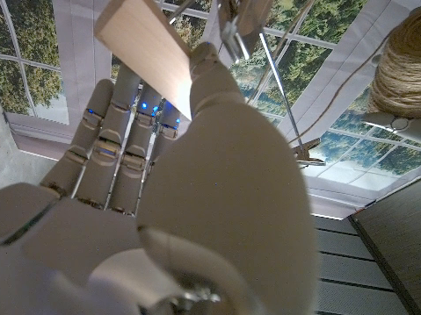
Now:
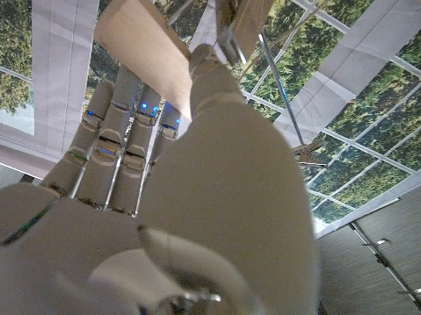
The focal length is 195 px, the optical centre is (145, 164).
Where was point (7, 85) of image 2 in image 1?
[39, 79]
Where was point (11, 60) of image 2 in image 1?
[40, 52]
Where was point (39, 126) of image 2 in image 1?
[73, 115]
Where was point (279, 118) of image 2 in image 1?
[331, 56]
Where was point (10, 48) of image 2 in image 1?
[37, 41]
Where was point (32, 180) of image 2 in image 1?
hidden
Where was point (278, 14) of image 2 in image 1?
out of view
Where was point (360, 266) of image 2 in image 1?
out of view
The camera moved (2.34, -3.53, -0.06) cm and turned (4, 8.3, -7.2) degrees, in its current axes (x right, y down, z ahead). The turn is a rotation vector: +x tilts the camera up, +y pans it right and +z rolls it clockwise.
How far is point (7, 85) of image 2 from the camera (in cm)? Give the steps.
Same point in image 1: (39, 79)
Lens distortion: small, but non-square pixels can throw off triangulation
Estimated depth ≈ 59.8 cm
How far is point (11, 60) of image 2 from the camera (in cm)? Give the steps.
Same point in image 1: (40, 52)
Lens distortion: small, but non-square pixels can throw off triangulation
Estimated depth ≈ 55.0 cm
